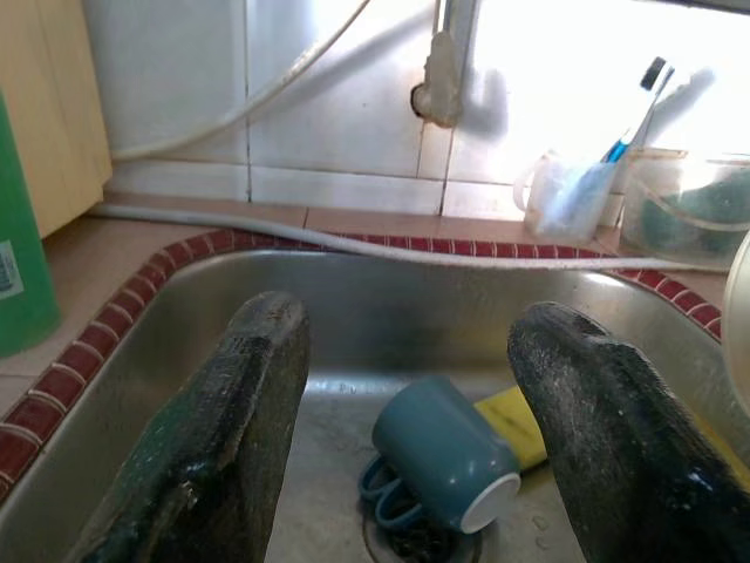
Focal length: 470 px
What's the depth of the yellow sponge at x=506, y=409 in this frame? 0.417 meters
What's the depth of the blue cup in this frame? 0.322 meters
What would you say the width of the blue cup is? 0.105 meters
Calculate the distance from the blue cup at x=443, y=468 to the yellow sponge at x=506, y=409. 0.118 meters
